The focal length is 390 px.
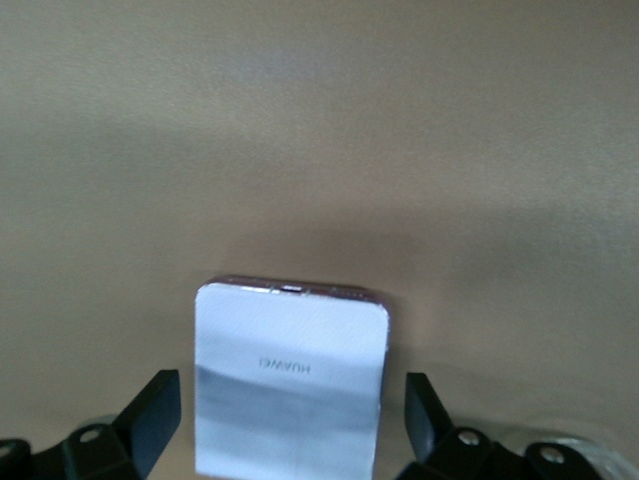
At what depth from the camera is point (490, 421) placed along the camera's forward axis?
0.523ft

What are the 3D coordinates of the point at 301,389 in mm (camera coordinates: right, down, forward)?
(-8, 57, 148)

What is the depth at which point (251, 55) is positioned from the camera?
0.467ft

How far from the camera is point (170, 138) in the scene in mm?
150

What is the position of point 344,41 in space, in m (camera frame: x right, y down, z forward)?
(0.008, -0.072, 0.139)

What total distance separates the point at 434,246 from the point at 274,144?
0.073m

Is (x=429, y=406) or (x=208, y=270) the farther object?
(x=208, y=270)

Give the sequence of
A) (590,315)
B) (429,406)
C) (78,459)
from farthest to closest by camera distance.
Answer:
(590,315) → (429,406) → (78,459)

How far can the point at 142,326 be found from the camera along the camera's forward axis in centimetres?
16.5

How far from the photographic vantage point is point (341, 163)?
0.480ft

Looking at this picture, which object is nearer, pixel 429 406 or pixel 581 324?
pixel 429 406

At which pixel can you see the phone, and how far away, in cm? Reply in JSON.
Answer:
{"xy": [290, 391], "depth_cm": 14.8}

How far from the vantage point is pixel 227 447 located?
0.509 ft

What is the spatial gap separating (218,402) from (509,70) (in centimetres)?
16.5

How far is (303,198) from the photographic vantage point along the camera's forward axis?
0.492ft

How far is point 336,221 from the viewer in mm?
150

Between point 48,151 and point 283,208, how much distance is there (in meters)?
0.099

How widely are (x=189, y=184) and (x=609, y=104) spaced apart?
157 mm
